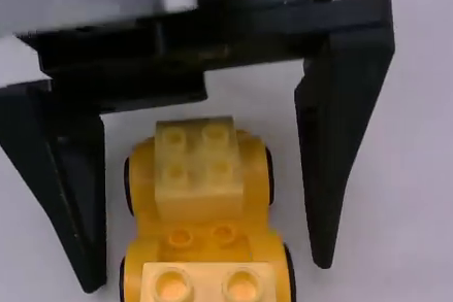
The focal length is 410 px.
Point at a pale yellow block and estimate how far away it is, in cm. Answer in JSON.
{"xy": [198, 181], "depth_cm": 12.6}
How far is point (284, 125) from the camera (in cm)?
21.0
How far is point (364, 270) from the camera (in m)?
0.164
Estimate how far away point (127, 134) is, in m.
0.213
